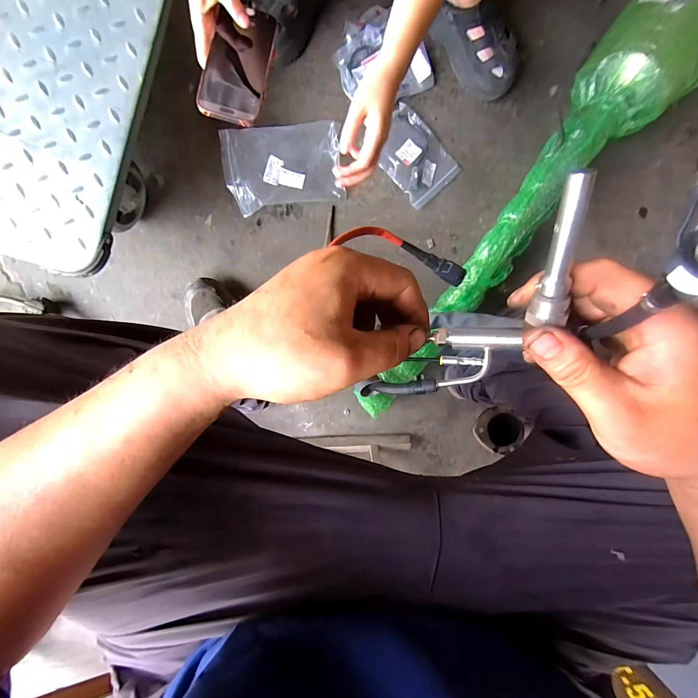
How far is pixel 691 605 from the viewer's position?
263 millimetres

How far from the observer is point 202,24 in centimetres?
43.9

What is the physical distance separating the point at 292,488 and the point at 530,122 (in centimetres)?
91.1

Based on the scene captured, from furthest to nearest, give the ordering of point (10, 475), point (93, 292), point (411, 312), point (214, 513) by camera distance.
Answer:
point (93, 292), point (214, 513), point (411, 312), point (10, 475)

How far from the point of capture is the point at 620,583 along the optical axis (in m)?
0.268

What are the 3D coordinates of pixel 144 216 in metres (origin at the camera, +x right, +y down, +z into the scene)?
(-0.404, -0.262, 0.668)

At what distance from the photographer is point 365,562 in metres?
0.265

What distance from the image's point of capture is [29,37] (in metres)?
0.475

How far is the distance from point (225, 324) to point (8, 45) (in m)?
0.648

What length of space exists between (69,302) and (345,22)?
0.789 metres

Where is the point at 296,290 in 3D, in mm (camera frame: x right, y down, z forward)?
(-28, -31, 180)

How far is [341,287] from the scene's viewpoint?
184mm

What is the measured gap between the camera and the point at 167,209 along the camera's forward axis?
2.227ft

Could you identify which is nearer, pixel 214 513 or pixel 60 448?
pixel 60 448

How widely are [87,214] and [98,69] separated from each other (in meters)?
0.206

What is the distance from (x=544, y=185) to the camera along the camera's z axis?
2.076 feet

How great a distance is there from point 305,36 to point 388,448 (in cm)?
86.7

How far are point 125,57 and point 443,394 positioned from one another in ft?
2.636

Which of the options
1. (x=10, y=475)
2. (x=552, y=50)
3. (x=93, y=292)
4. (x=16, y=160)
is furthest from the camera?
(x=552, y=50)

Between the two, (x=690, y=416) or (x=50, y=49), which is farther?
(x=50, y=49)

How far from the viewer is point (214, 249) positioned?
68.8 centimetres

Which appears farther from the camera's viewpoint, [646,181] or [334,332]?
[646,181]

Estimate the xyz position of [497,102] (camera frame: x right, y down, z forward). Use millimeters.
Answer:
(323, -537, 729)
